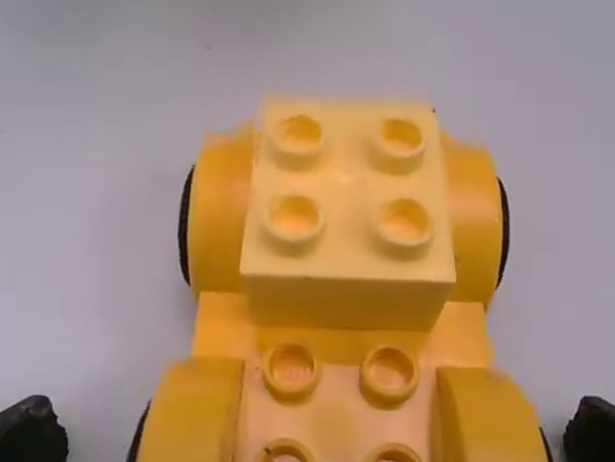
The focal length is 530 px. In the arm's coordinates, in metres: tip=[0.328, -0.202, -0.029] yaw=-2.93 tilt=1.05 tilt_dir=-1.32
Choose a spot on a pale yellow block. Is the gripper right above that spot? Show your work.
Pale yellow block: at (347, 217)
Where the gripper would land: (312, 428)
Gap right in the picture ≈ 0.008 m
Gap up in the picture ≈ 0.025 m
Picture right, in the arm's axes = (cos(yaw), sin(yaw)) = (cos(-2.93), sin(-2.93)) = (-0.978, -0.210)
Picture up, in the arm's axes = (-sin(yaw), cos(yaw)) = (0.210, -0.978)
Move = gap right · picture right + gap up · picture up = 0.008 · (-0.978, -0.210) + 0.025 · (0.210, -0.978) = (-0.003, -0.026) m
Goal = tip + move = (0.328, -0.202) + (-0.003, -0.026) = (0.325, -0.228) m
Length of the move = √((-0.003)² + (-0.026)²) = 0.026 m
Lined up (within 0.02 m)? 0.026 ≥ 0.02, so no
